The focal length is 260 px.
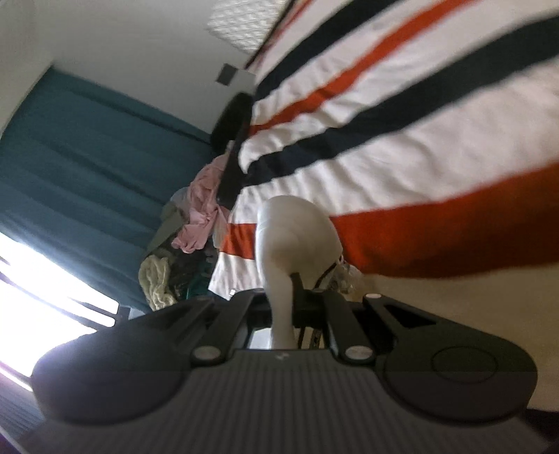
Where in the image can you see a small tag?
(340, 271)

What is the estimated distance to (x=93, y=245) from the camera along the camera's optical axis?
4.452 ft

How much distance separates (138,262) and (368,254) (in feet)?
5.279

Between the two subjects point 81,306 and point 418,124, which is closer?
point 418,124

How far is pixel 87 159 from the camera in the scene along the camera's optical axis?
1.425 meters

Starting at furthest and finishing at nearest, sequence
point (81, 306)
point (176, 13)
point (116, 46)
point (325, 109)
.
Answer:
point (81, 306) > point (116, 46) > point (176, 13) > point (325, 109)

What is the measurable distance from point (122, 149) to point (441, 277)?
1.980 m

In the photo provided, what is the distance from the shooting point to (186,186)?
1779 millimetres

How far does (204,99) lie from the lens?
62.80 inches

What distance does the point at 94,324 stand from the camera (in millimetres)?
1406

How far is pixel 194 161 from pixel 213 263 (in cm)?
92.1

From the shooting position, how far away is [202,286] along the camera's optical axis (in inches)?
48.73

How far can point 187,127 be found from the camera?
1854 millimetres

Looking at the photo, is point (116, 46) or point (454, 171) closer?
point (454, 171)

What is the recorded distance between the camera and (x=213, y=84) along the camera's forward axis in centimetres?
144.2

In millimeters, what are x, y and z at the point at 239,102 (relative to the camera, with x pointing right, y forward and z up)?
(-280, 1483, 717)

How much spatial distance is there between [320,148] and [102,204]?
5.296ft

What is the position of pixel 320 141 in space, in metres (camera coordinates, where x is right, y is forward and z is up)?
(0.071, 0.492, 0.150)
